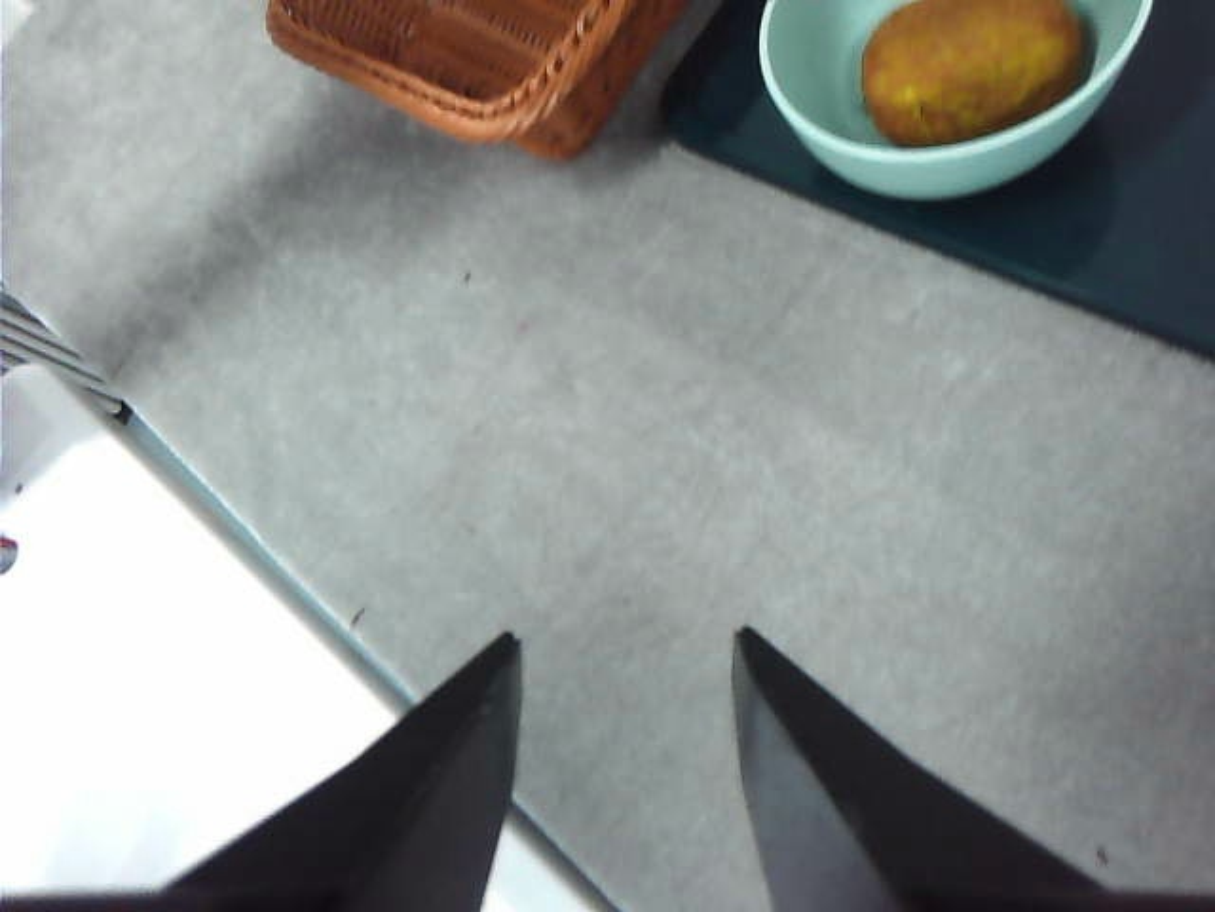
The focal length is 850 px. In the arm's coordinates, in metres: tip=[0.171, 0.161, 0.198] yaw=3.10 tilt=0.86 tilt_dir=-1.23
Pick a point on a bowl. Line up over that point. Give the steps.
Bowl: pixel (811, 38)
Going straight down, the gripper lands at: (845, 752)
Error right in the image ≈ 0.021 m (as if seen from straight overhead; perspective puts the point's pixel left of the landing spot)
Error up in the image ≈ 0.245 m
Image right, in the arm's axes = (cos(yaw), sin(yaw)) = (cos(3.10), sin(3.10)) = (-0.999, 0.042)
Image up, in the arm's axes = (-sin(yaw), cos(yaw)) = (-0.042, -0.999)
Move = error right × image right + error up × image up = 0.021 × (-0.999, 0.042) + 0.245 × (-0.042, -0.999) = (-0.031, -0.244) m
Goal = tip + move = (0.171, 0.161) + (-0.031, -0.244) = (0.140, -0.083) m
Length of the move = √((-0.031)² + (-0.244)²) = 0.246 m
Lined up before the move (within 0.02 m)? 0.246 ≥ 0.02, so no
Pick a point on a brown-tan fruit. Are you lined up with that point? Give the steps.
Brown-tan fruit: pixel (955, 71)
Going straight down, the gripper lands at: (845, 752)
Error right in the image ≈ 0.065 m
Error up in the image ≈ 0.208 m
Image right, in the arm's axes = (cos(yaw), sin(yaw)) = (cos(3.10), sin(3.10)) = (-0.999, 0.042)
Image up, in the arm's axes = (-sin(yaw), cos(yaw)) = (-0.042, -0.999)
Move = error right × image right + error up × image up = 0.065 × (-0.999, 0.042) + 0.208 × (-0.042, -0.999) = (-0.074, -0.205) m
Goal = tip + move = (0.171, 0.161) + (-0.074, -0.205) = (0.097, -0.044) m
Length of the move = √((-0.074)² + (-0.205)²) = 0.218 m
Lined up (within 0.02 m)? 0.218 ≥ 0.02, so no
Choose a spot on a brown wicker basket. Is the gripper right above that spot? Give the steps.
Brown wicker basket: pixel (462, 65)
Going straight down, the gripper lands at: (845, 752)
Error right in the image ≈ -0.150 m
Error up in the image ≈ 0.323 m
Image right, in the arm's axes = (cos(yaw), sin(yaw)) = (cos(3.10), sin(3.10)) = (-0.999, 0.042)
Image up, in the arm's axes = (-sin(yaw), cos(yaw)) = (-0.042, -0.999)
Move = error right × image right + error up × image up = -0.150 × (-0.999, 0.042) + 0.323 × (-0.042, -0.999) = (0.136, -0.329) m
Goal = tip + move = (0.171, 0.161) + (0.136, -0.329) = (0.307, -0.168) m
Length of the move = √(0.136² + (-0.329)²) = 0.356 m
Lined up (within 0.02 m)? 0.356 ≥ 0.02, so no
